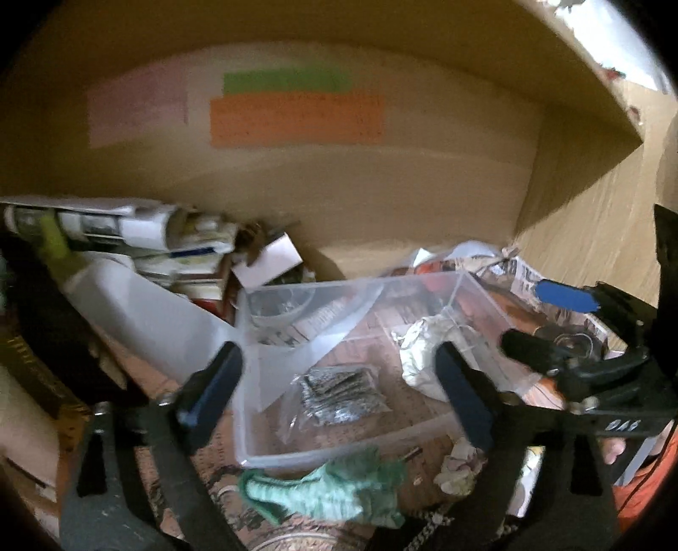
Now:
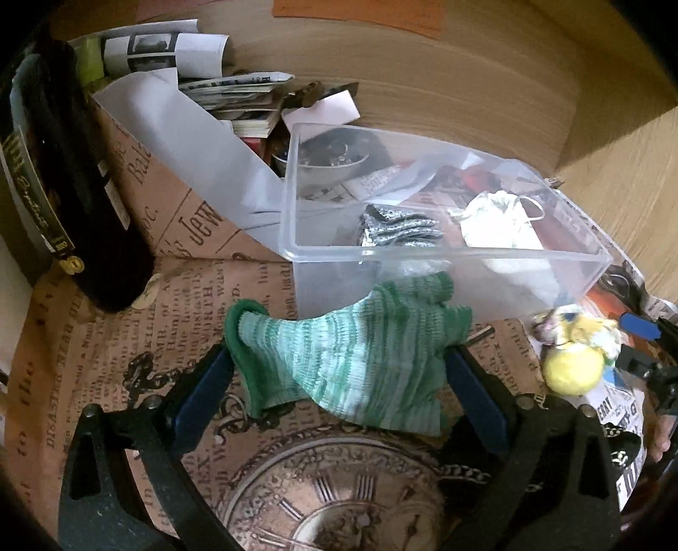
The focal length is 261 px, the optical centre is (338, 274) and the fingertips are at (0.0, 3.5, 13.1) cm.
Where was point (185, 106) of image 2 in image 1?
[146, 289]
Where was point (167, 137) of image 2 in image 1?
[137, 322]
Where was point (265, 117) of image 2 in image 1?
[216, 283]
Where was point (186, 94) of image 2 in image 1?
[143, 271]
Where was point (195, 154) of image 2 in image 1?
[165, 331]
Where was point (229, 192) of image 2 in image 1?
[198, 354]
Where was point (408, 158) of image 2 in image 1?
[351, 292]
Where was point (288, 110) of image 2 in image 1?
[237, 257]
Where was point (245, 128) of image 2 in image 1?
[200, 292]
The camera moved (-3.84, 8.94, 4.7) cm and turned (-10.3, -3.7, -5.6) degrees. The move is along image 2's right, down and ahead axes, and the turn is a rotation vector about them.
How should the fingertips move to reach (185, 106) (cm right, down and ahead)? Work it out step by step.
Match in image 1: (146, 289)
Lens distortion: too large to triangulate
Depth by eye ≈ 13.9 cm
Right of the camera ≈ -11.4 cm
Down from the camera ≈ -12.5 cm
Offset = (right, down, depth) − fingertips = (-11.4, -12.5, 13.9) − (0.0, 3.5, 13.1) = (-11.4, -16.0, 0.8) cm
Between the fingers? no
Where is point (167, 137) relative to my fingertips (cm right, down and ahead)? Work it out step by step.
Match in image 1: (137, 322)
Lens distortion: too large to triangulate
Depth by eye ≈ 13.9 cm
Right of the camera ≈ -12.4 cm
Down from the camera ≈ -9.8 cm
Offset = (right, down, depth) − fingertips = (-12.4, -9.8, 13.9) − (0.0, 3.5, 13.1) = (-12.4, -13.3, 0.8) cm
Between the fingers? no
